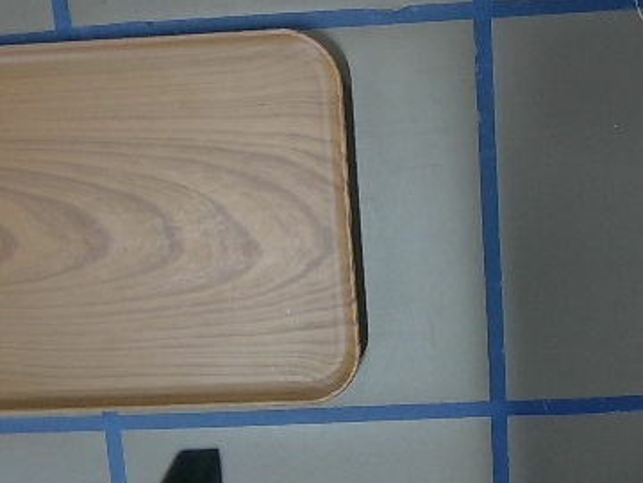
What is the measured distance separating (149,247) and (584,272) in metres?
0.263

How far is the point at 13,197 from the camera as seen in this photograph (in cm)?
52.2

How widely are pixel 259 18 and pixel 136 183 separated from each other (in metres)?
0.124

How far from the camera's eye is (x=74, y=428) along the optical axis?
1.820ft

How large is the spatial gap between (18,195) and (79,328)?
0.292 ft

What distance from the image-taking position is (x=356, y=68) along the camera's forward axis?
0.474m

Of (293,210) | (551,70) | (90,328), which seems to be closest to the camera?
(551,70)

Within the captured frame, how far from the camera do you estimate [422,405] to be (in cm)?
51.8

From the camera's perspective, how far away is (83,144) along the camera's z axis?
0.507m

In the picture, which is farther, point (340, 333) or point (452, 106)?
point (340, 333)

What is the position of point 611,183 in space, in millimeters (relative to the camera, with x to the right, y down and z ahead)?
(169, -33, 468)

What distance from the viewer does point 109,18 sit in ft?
1.600

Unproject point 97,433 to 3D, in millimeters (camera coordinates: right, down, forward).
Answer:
(-140, 120, 553)

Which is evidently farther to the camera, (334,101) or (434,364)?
(434,364)

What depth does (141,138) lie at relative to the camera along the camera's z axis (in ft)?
1.644

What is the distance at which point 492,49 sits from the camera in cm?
46.0

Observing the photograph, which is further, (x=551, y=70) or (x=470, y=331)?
(x=470, y=331)

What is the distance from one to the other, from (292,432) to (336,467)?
36mm

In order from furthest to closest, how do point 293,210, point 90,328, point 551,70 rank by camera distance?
point 90,328 → point 293,210 → point 551,70

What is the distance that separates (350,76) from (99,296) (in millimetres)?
206

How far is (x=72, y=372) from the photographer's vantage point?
1.787 feet

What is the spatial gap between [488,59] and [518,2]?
0.119 ft

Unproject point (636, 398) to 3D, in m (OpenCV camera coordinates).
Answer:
(0.192, 0.095, 0.498)
